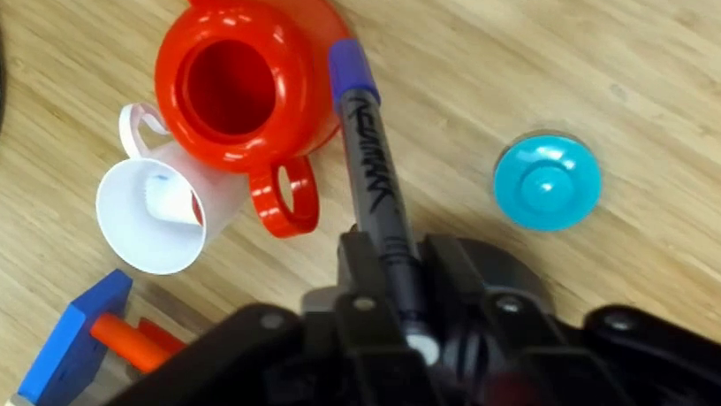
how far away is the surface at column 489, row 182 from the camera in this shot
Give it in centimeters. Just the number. 40.4
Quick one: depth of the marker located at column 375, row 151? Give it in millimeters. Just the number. 197
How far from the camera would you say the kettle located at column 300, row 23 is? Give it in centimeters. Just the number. 32.5
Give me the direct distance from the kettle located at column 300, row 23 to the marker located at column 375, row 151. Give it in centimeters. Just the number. 15.3
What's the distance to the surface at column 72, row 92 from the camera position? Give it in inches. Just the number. 17.8
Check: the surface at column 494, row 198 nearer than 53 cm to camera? yes
